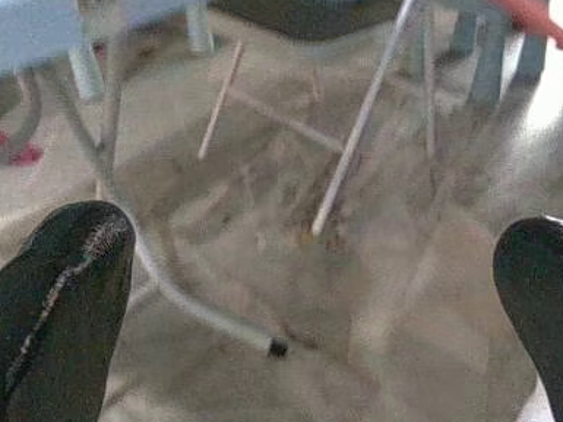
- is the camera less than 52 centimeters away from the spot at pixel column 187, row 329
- no
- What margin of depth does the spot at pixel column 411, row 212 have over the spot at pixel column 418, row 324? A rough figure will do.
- approx. 23 centimeters
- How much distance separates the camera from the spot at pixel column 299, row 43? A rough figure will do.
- approx. 104 centimeters
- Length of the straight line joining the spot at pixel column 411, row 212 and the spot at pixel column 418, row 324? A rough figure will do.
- approx. 31 centimeters
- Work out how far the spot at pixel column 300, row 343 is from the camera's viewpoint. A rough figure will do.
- approx. 104 centimeters
